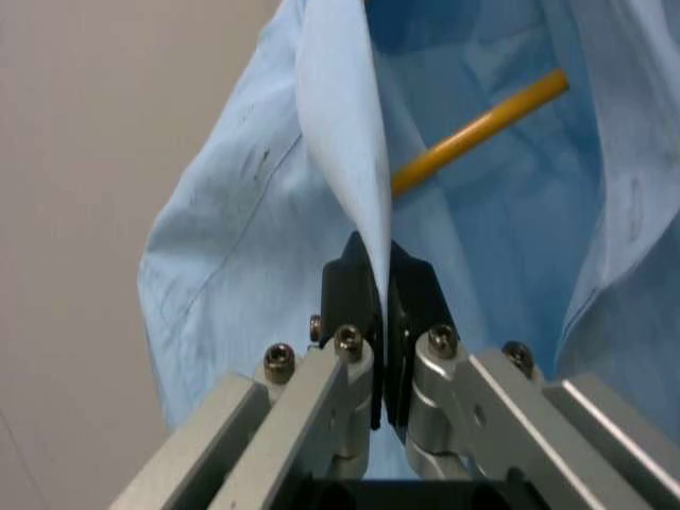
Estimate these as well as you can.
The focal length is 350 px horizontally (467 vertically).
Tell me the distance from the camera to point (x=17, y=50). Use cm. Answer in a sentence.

As far as I can tell, point (x=17, y=50) is 46.8 cm from the camera.

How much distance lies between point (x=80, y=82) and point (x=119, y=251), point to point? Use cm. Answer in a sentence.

A straight line from point (x=80, y=82) to point (x=119, y=251) would be 19.8 cm long.

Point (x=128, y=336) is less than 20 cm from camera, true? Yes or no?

No.

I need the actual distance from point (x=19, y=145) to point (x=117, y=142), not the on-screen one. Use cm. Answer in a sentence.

The segment joining point (x=19, y=145) and point (x=117, y=142) has a length of 11.0 cm.

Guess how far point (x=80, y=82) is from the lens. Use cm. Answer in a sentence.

As far as I can tell, point (x=80, y=82) is 50.0 cm from the camera.

